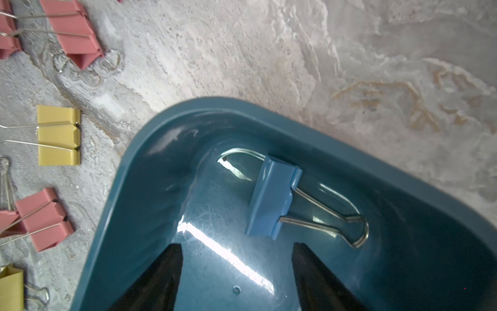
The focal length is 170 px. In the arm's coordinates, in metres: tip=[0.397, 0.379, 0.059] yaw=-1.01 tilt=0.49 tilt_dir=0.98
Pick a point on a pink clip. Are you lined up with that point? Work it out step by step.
Pink clip: pixel (81, 49)
Spot straight below the gripper: (248, 227)
Error right in the picture ≈ -0.138 m
Error up in the picture ≈ 0.129 m
Picture right, in the arm's axes = (cos(yaw), sin(yaw)) = (cos(-1.01), sin(-1.01)) = (0.532, -0.847)
Picture up, in the arm's axes = (-sin(yaw), cos(yaw)) = (0.847, 0.532)
Move = error right · picture right + error up · picture up = -0.138 · (0.532, -0.847) + 0.129 · (0.847, 0.532) = (0.036, 0.186) m
Goal = tip + move = (0.397, 0.379) + (0.036, 0.186) = (0.433, 0.565) m
Length of the move = √(0.036² + 0.186²) = 0.189 m
Lined up (within 0.02 m)? 0.189 ≥ 0.02, so no
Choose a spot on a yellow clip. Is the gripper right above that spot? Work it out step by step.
Yellow clip: pixel (63, 136)
Spot straight below the gripper: (248, 227)
Error right in the picture ≈ -0.166 m
Error up in the picture ≈ 0.062 m
Picture right, in the arm's axes = (cos(yaw), sin(yaw)) = (cos(-1.01), sin(-1.01)) = (0.532, -0.847)
Picture up, in the arm's axes = (-sin(yaw), cos(yaw)) = (0.847, 0.532)
Move = error right · picture right + error up · picture up = -0.166 · (0.532, -0.847) + 0.062 · (0.847, 0.532) = (-0.036, 0.174) m
Goal = tip + move = (0.397, 0.379) + (-0.036, 0.174) = (0.361, 0.553) m
Length of the move = √((-0.036)² + 0.174²) = 0.178 m
Lined up (within 0.02 m)? 0.178 ≥ 0.02, so no
